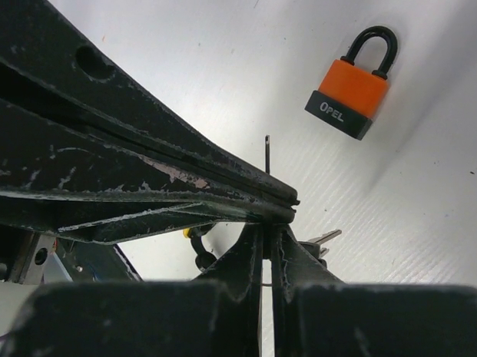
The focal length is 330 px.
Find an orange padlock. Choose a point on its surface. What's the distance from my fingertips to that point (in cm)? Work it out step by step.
Where the fingertips would meet: at (268, 221), depth ≈ 15.0 cm
Orange padlock: at (346, 98), depth ≈ 22.3 cm
Forward = object depth - fingertip depth = 22.3 - 15.0 = 7.3 cm
Right of the fingertips ≈ 5.2 cm
Down from the fingertips ≈ -7.4 cm
Straight-line distance = √(forward² + right² + down²) = √(7.3² + 5.2² + (-7.4)²) = 11.6 cm
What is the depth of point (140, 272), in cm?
39.9
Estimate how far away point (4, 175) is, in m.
0.07
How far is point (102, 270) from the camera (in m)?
0.44
